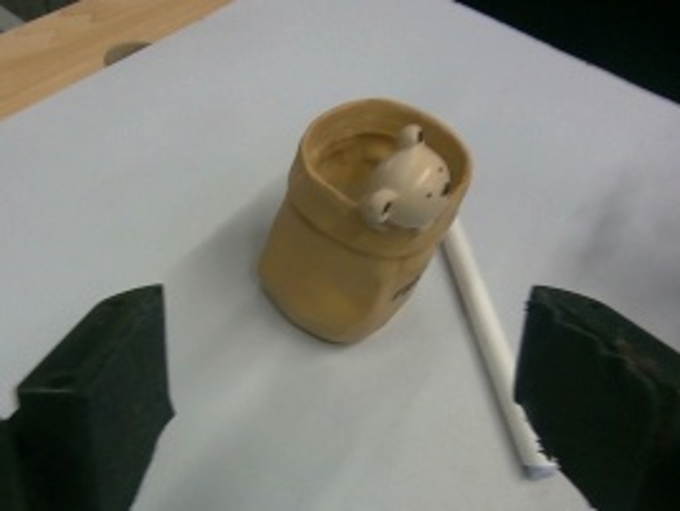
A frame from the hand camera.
Q: To grasp the tan pot, what opening width is needed, in centimetres? Return JSON.
A: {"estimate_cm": 6.3}
Q: the depth at the white stick @ (x=491, y=342), in centimetres? Return JSON.
A: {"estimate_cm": 25.8}
Q: How long would the tan pot be if I held it up to a ruler, in centimetres? Return JSON.
A: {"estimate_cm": 10.6}
